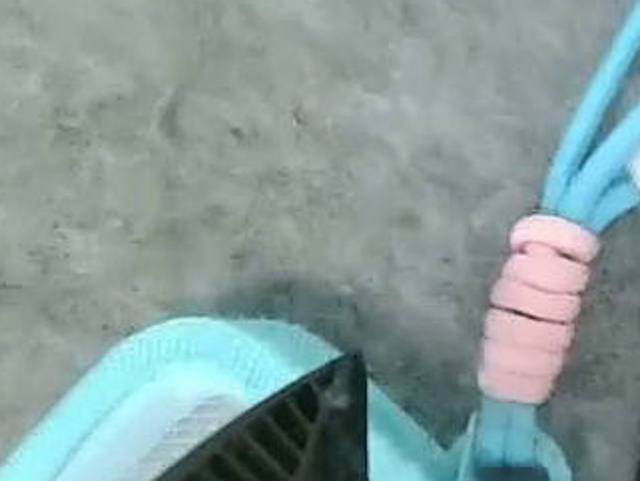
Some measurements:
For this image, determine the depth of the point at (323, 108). The distance between the camera and the point at (323, 108) comes out to 0.176 meters.
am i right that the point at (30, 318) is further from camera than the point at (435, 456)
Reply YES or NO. YES.
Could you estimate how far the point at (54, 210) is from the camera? The distance from the camera to the point at (54, 210) is 0.181 meters.
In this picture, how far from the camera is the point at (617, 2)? The distance between the camera and the point at (617, 2) comes out to 0.171 meters.
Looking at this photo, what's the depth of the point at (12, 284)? The camera is separated from the point at (12, 284) by 0.181 meters.
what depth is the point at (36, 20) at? The point at (36, 20) appears at a camera distance of 0.186 meters.
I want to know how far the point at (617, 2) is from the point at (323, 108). Taking depth into account, the point at (617, 2) and the point at (323, 108) are 0.061 meters apart.
